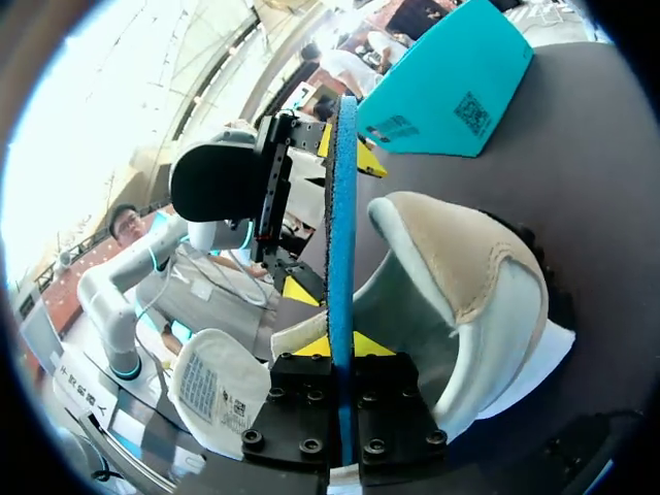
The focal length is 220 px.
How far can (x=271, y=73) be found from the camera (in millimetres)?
4562

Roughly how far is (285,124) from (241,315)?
93.1cm

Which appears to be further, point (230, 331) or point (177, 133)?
point (177, 133)

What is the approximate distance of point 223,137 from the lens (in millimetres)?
196

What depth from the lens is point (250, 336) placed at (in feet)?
2.868

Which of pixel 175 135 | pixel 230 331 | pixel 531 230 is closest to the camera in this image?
pixel 531 230

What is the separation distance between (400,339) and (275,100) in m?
7.535

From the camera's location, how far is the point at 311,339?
0.115 m

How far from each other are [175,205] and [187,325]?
937mm

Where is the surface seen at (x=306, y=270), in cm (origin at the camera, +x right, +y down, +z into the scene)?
(-2.9, 1.3, 16.1)

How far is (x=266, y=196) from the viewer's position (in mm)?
173

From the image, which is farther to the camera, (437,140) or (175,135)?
(175,135)

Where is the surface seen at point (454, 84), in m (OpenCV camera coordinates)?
(0.122, -0.189, 0.164)

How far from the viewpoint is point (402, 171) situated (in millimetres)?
385

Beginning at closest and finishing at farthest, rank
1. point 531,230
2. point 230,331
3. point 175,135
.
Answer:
point 531,230 < point 230,331 < point 175,135

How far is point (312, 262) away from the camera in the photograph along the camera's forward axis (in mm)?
641

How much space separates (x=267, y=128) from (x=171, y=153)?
645.9cm

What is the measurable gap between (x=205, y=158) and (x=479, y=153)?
28.3 cm

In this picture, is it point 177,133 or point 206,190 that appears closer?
point 206,190

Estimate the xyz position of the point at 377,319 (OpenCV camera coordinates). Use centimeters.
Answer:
(1.9, 3.9, 12.4)

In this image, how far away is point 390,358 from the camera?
82mm

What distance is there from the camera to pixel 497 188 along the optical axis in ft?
0.543

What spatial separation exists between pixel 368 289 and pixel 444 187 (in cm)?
20.1
